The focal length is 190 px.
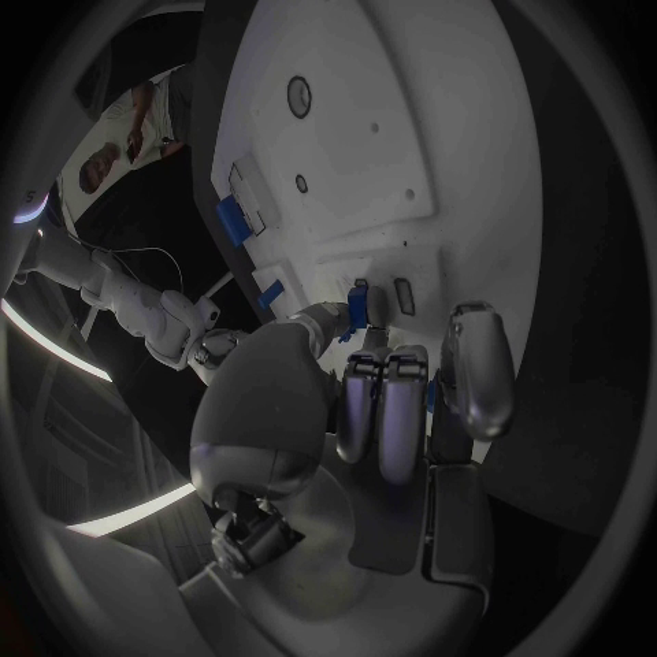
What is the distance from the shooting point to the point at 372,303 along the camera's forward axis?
132 mm

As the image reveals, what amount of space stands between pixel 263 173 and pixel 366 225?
0.130 m

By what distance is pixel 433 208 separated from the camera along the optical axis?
0.244 feet

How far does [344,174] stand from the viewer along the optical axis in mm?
95

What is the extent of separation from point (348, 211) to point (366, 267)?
3.4 cm

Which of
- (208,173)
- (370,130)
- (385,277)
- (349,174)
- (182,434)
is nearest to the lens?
(370,130)

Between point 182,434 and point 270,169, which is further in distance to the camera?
point 182,434

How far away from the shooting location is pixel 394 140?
0.066m

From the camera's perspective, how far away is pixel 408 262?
3.99 inches

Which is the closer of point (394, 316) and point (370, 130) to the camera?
point (370, 130)

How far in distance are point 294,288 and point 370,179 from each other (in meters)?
0.171

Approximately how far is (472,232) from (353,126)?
0.073 meters

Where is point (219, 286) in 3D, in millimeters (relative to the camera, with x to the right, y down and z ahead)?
(-832, -255, 1222)

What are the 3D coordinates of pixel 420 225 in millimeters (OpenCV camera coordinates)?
(49, -46, 90)

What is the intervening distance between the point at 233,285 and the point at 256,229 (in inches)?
51.00

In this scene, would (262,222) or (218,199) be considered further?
(218,199)

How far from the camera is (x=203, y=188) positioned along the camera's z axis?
13.36 inches

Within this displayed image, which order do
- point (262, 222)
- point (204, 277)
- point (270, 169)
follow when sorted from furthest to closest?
point (204, 277) → point (262, 222) → point (270, 169)

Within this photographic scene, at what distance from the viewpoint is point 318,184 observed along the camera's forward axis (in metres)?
0.113

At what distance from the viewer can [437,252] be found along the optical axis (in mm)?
87

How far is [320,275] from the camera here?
178 millimetres

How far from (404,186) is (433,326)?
0.235ft

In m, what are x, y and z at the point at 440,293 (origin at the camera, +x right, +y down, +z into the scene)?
(0.062, -0.017, 0.096)
